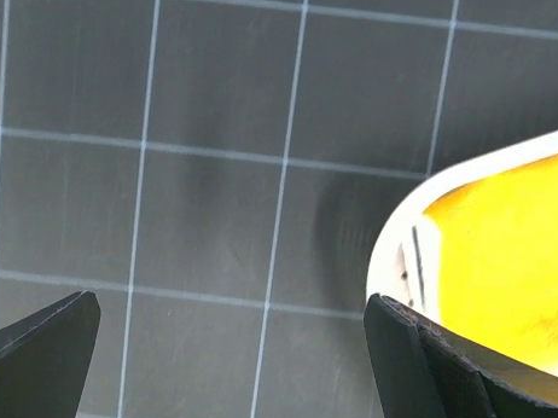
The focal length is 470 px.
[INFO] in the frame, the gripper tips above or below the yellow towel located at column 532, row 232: Below.
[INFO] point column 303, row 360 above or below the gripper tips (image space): Below.
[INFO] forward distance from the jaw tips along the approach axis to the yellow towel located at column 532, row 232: 111 mm.
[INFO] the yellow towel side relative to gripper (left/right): Right.
